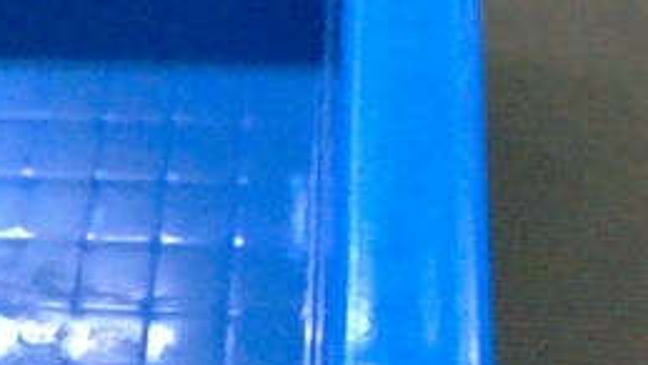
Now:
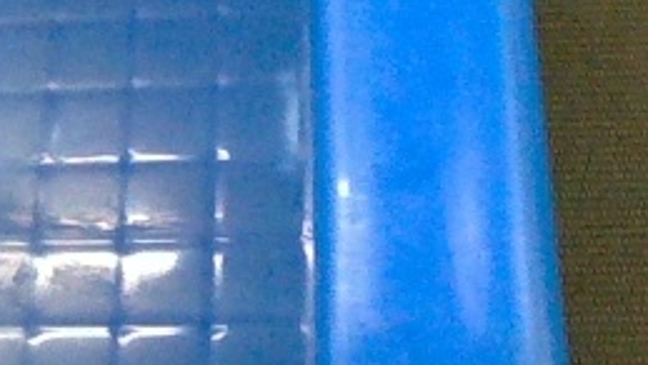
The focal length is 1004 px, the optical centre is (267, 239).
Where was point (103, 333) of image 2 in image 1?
out of view
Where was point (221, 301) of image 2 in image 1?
[231, 364]
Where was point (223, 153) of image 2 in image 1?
[239, 240]
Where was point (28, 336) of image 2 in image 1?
out of view
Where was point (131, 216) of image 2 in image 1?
[158, 288]
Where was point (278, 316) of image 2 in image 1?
out of view
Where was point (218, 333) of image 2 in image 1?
out of view
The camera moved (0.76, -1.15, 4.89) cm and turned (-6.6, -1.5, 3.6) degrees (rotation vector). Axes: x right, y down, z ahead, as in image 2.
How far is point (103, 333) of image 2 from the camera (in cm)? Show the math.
Same point in image 1: out of view, so can't triangulate
Depth: about 22.7 cm
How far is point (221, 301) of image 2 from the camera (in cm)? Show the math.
Same point in image 1: (231, 364)
Lens distortion: small
Corrected for the turn = (231, 364) rotated by (6.6, 1.5, -3.6) degrees = (262, 249)
Disparity in y = 249 - 301 = -52 px
Pixels from centre = 249 - 239 = 10 px
Depth = (focal length * move down - pixels from centre * move ahead) / disparity = (1004 * (-1.15) - 10 * 4.89) / (-52) = (-1154.6 - 48.9) / (-52) = -1203.5 / (-52) = 23.1 cm
